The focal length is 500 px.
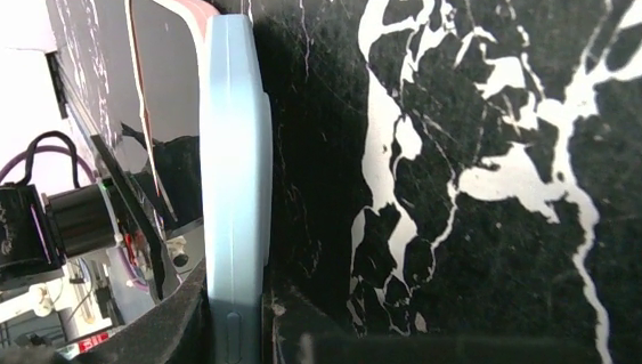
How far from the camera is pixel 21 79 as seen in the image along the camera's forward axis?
623 millimetres

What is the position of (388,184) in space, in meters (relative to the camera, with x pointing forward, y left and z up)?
(0.112, -0.015, -0.001)

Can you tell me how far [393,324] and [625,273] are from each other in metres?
0.062

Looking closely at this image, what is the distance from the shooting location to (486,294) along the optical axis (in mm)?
96

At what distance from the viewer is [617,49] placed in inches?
2.63

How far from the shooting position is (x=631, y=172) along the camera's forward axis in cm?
6.9

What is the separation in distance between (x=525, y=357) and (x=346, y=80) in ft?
0.291

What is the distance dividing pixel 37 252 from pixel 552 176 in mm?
412

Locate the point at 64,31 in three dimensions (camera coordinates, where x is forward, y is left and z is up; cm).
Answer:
(48.1, 26.0, 15.3)

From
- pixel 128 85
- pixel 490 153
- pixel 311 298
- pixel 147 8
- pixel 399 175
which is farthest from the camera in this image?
pixel 128 85

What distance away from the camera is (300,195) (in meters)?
0.149

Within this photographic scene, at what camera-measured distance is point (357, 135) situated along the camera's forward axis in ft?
0.383

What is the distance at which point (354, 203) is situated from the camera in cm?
12.6

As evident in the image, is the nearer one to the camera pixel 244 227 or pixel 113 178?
pixel 244 227

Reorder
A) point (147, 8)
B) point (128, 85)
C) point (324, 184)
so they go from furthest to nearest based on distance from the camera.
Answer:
point (128, 85)
point (147, 8)
point (324, 184)

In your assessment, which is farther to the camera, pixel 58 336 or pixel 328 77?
pixel 58 336

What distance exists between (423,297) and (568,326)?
0.034 m

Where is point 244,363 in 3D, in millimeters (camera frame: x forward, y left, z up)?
(108, 17, -41)

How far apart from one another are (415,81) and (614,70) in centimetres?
3.6

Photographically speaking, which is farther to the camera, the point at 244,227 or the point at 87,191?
the point at 87,191

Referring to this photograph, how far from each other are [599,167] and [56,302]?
4.889ft

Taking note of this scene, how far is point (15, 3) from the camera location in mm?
579

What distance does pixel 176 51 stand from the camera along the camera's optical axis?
172 millimetres
